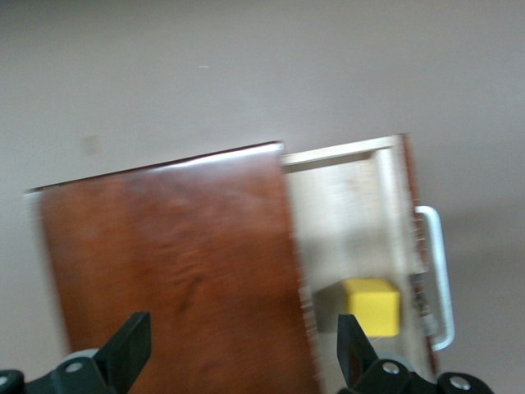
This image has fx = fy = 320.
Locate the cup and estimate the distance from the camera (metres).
I can't tell, because I don't see any cup.

